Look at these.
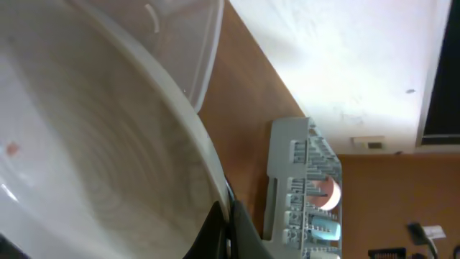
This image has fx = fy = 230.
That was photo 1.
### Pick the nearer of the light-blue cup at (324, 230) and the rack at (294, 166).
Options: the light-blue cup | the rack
the rack

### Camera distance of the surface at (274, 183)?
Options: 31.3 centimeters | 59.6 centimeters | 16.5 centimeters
59.6 centimeters

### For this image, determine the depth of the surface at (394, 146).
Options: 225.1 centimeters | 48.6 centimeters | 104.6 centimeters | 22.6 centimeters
104.6 centimeters

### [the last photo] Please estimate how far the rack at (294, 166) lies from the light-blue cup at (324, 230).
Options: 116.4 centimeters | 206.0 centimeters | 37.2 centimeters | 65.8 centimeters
37.2 centimeters

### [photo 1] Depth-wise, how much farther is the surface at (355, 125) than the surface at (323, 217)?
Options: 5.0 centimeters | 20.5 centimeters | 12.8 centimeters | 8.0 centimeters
12.8 centimeters

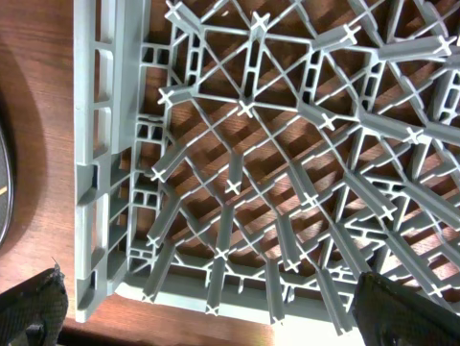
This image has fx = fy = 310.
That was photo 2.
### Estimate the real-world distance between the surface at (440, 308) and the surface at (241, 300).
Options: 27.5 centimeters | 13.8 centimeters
27.5 centimeters

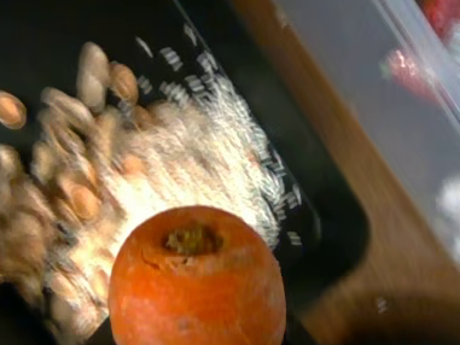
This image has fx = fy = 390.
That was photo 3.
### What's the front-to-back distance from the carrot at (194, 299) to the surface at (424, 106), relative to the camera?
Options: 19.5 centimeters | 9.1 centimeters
19.5 centimeters

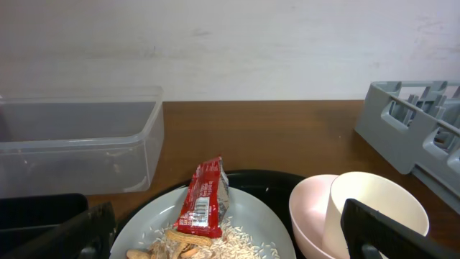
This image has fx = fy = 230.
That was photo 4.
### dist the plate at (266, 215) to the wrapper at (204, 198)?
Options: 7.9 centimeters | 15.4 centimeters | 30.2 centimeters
7.9 centimeters

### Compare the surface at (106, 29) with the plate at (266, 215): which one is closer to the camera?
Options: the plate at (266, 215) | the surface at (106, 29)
the plate at (266, 215)

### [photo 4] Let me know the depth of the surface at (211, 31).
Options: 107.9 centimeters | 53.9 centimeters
53.9 centimeters

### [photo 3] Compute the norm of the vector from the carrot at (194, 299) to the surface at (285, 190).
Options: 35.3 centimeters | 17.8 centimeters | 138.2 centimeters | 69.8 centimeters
17.8 centimeters

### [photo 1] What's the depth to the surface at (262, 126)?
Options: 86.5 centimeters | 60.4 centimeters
60.4 centimeters

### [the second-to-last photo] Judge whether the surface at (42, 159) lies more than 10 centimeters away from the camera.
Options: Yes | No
Yes

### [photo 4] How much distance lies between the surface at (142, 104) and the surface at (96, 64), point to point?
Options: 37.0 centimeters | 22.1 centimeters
22.1 centimeters

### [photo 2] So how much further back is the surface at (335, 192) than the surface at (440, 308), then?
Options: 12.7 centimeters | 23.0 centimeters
23.0 centimeters

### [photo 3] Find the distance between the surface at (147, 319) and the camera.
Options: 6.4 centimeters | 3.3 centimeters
6.4 centimeters

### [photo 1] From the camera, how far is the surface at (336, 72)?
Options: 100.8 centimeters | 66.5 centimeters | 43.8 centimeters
66.5 centimeters

